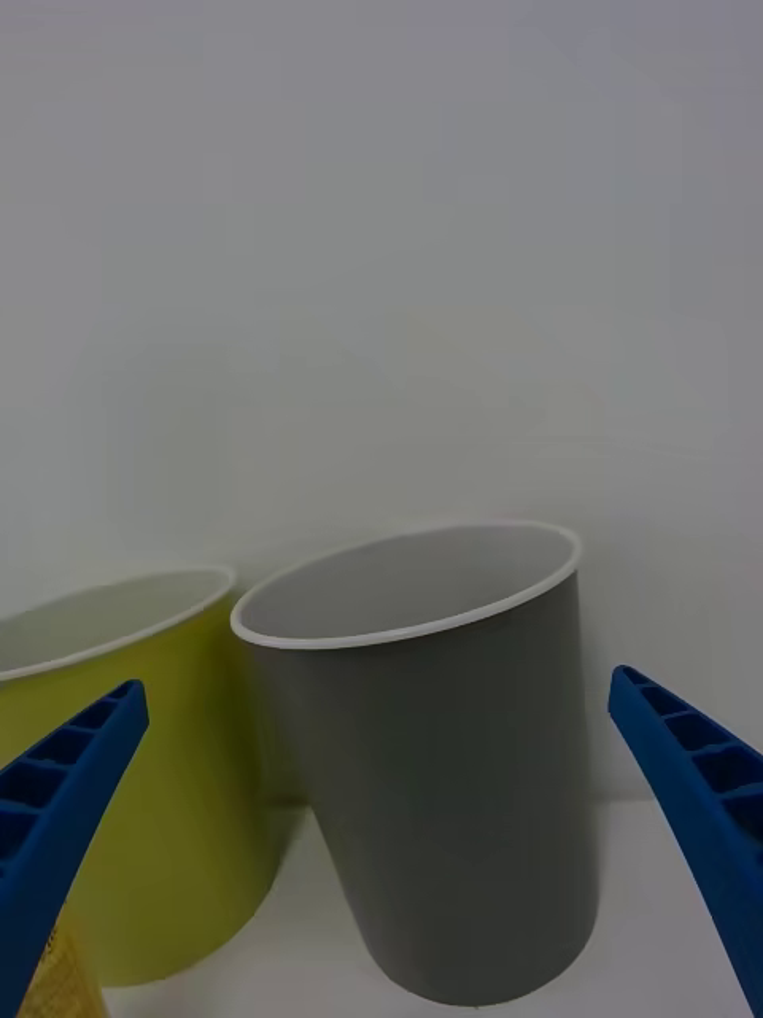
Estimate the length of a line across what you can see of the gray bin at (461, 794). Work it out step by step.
Physical span ≈ 16.5 cm
Edges: (300, 775), (590, 758)
Apparent span = √((590 − 300)² + (775 − 758)²) = 290 px
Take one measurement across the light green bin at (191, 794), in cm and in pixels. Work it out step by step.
Physical span ≈ 28.4 cm
Edges: (93, 589), (201, 958)
Apparent span = √((201 − 93)² + (958 − 589)²) = 384 px
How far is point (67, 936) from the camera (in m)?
0.262
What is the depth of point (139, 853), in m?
0.383
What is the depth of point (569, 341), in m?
0.419
